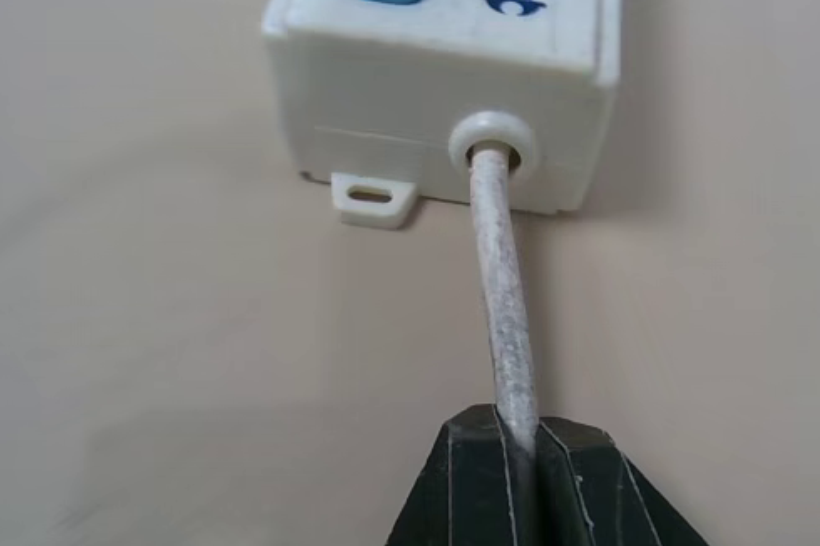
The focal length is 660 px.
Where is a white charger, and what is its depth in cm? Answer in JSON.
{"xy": [405, 67], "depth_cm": 11.6}
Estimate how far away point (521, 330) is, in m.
0.095
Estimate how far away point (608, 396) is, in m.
0.125
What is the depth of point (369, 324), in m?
0.130
